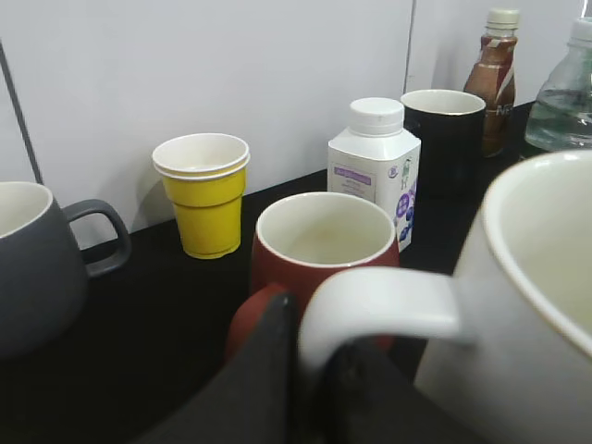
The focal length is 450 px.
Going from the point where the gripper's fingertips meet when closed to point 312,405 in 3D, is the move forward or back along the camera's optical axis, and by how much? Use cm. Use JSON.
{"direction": "back", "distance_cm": 3.2}

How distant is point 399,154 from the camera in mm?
311

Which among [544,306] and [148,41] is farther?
[148,41]

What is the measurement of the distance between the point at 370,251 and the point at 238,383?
18.9 centimetres

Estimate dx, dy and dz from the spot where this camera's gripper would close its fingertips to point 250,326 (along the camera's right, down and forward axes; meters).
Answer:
(-0.024, 0.020, 0.089)

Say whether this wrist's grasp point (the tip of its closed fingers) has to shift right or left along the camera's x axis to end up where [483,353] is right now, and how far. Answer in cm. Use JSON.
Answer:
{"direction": "right", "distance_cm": 2.8}

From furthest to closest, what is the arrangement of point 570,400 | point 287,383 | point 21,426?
1. point 21,426
2. point 287,383
3. point 570,400

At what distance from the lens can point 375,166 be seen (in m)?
0.305

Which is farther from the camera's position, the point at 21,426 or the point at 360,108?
the point at 360,108

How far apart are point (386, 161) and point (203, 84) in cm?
17.8

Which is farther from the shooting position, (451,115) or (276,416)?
(451,115)

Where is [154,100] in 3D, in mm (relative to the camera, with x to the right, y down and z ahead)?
(-115, -85, 368)

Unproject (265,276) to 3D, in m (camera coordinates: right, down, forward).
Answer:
(-0.016, 0.036, 0.233)

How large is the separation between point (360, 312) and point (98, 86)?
32.6 cm

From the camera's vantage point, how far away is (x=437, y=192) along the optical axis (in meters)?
0.436

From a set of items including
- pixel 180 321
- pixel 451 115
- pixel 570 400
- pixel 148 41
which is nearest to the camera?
pixel 570 400

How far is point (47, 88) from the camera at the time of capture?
322 mm

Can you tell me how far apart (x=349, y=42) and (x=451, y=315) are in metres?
0.430

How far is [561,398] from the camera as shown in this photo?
0.204ft

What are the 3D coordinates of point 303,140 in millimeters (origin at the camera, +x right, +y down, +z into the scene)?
(8, -69, 476)

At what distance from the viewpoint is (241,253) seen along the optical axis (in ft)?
1.183

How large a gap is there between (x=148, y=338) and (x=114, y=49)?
0.209m

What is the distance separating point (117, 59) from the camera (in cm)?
34.1

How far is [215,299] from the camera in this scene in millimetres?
313

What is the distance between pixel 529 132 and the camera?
1.198ft

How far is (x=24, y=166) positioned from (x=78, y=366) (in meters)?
0.157

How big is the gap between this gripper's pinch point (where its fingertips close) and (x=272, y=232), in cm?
14.2
